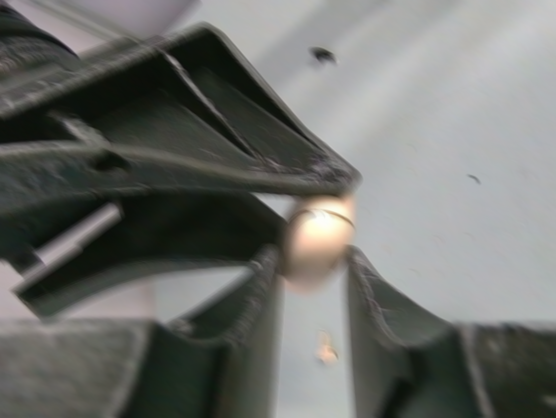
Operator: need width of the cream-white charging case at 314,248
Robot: 25 mm.
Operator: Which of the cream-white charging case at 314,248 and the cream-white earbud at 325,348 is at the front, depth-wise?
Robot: The cream-white charging case.
